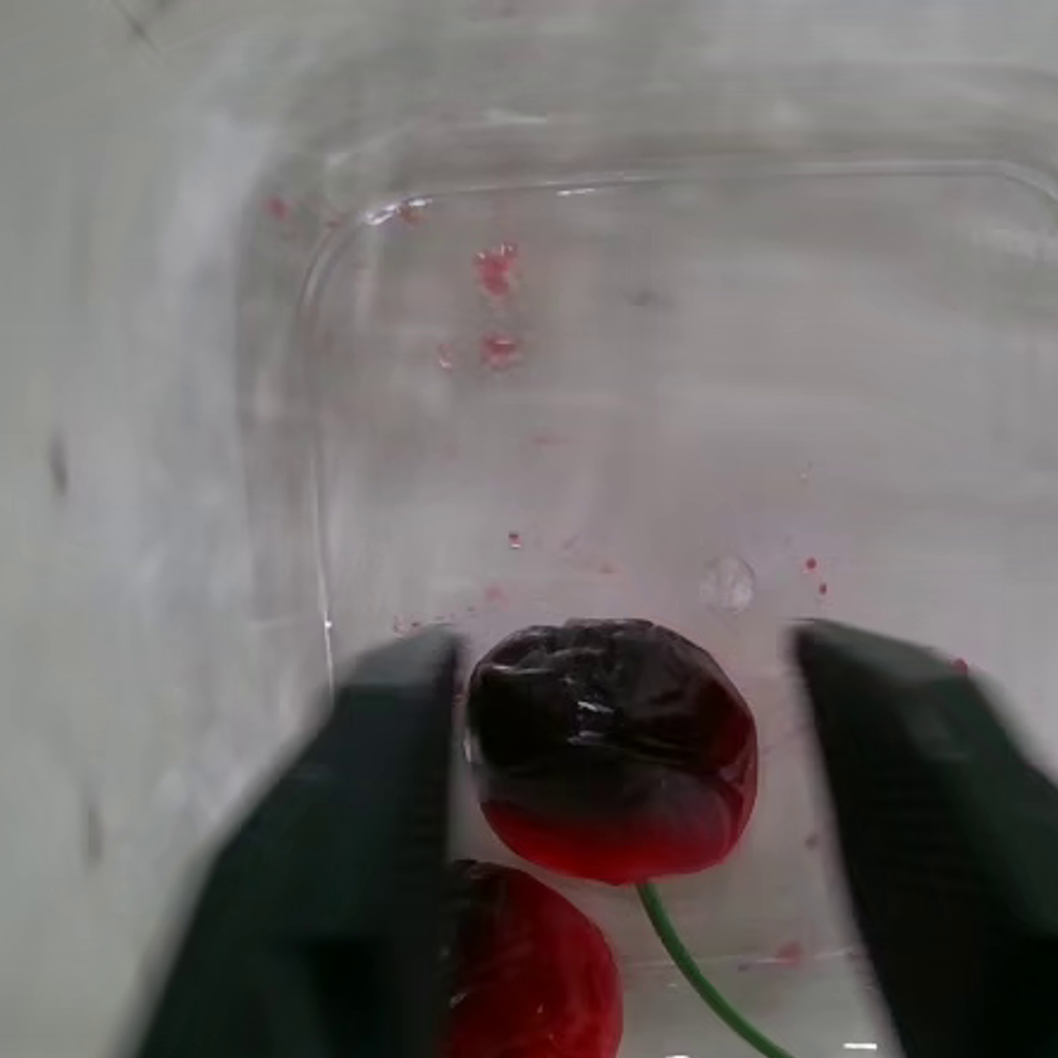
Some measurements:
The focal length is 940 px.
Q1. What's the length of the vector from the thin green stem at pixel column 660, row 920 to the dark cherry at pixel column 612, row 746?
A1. 3.5 centimeters

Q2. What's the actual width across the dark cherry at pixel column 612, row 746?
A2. 2.9 centimeters

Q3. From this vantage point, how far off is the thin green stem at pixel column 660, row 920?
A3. 11.2 centimeters

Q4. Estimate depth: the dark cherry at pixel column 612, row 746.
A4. 8.9 centimeters

